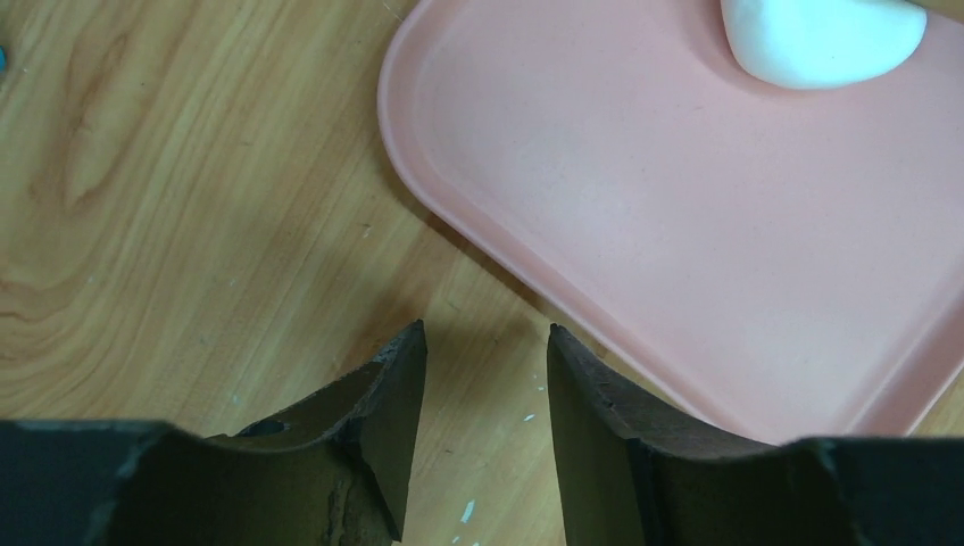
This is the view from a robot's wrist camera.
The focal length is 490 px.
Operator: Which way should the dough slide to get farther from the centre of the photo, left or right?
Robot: right
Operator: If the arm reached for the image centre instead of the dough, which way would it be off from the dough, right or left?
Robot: left
